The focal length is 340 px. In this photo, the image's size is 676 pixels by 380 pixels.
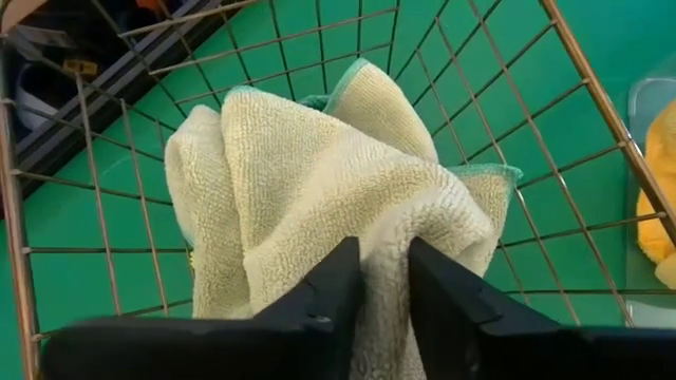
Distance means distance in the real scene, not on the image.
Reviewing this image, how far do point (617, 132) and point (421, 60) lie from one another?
16.2cm

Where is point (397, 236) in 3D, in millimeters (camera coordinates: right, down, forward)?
(18, 14, 106)

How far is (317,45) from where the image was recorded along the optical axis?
0.28 metres

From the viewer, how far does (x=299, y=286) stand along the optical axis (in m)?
0.07

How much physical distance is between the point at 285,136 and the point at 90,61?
0.756ft

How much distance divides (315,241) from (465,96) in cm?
20.0

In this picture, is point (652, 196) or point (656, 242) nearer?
point (652, 196)

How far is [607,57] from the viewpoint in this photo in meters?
0.28

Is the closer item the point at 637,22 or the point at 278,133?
the point at 278,133

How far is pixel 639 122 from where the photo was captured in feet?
0.89

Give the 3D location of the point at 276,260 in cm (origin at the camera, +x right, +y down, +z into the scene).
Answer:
(-2.6, 2.7, 13.9)

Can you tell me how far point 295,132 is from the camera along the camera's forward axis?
0.515 ft

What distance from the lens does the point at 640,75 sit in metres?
0.28

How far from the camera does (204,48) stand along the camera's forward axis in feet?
0.91

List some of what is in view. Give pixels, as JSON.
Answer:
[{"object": "pale olive towel", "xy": [307, 179]}, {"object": "tan wire basket", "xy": [592, 96]}]

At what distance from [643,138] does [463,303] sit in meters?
0.30

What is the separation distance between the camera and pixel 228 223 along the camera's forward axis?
0.15 m

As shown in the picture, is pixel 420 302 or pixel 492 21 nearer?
pixel 420 302
